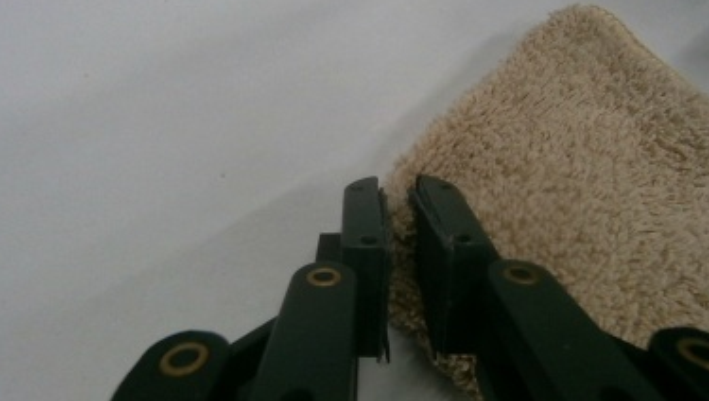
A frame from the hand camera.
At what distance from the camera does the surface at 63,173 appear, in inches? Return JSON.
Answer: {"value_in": 4.3}
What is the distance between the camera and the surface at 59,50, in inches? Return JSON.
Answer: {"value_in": 4.9}
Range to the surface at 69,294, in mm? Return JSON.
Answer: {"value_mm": 97}
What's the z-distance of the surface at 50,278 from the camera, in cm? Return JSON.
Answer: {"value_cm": 9.8}
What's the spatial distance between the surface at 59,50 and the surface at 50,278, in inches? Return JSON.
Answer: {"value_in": 2.9}
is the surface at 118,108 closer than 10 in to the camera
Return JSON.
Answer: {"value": true}
